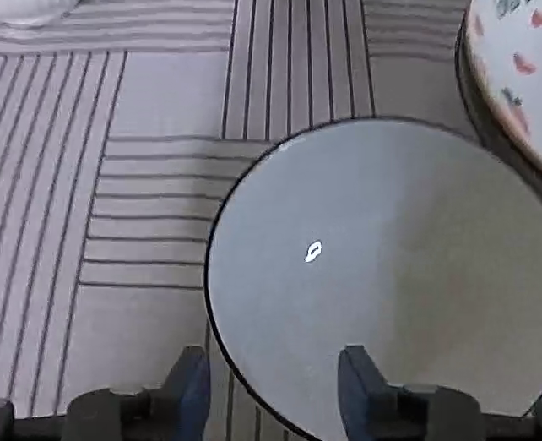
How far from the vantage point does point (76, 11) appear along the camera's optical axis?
341mm

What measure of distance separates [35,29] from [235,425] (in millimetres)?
247

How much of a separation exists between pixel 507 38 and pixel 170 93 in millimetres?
170

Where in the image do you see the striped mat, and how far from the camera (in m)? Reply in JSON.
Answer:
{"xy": [8, 217], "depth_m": 0.267}

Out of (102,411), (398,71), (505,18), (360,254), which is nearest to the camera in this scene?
(102,411)

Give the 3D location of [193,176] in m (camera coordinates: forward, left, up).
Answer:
(0.280, 0.034, 0.020)

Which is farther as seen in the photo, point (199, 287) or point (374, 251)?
point (199, 287)

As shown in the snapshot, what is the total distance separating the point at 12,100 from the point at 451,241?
22.8 cm

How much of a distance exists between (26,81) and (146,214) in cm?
11.1

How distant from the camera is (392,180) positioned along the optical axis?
214mm

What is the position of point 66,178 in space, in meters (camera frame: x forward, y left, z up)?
(0.279, 0.093, 0.019)

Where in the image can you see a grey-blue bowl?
(387,268)

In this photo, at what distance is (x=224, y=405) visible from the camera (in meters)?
0.23

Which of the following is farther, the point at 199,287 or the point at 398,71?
the point at 398,71

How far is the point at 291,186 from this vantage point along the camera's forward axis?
209 millimetres

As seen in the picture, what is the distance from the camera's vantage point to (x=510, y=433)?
90mm

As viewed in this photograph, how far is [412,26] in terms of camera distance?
1.103ft

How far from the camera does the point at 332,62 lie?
1.047ft

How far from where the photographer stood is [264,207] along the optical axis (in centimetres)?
20.4
